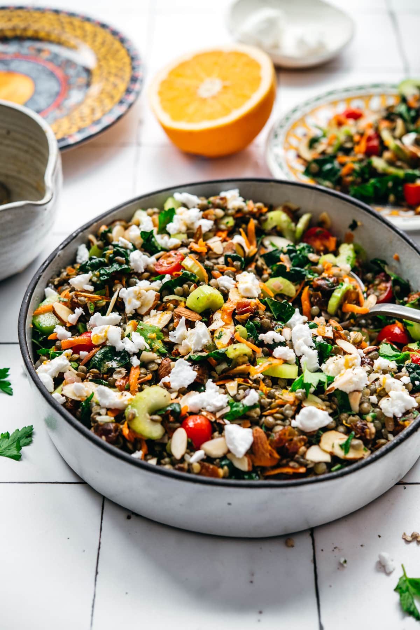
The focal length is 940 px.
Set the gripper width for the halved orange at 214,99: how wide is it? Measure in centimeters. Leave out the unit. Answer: 7.7
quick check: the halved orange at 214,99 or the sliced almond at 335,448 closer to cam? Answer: sliced almond
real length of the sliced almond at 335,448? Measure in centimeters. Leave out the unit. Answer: 2.1
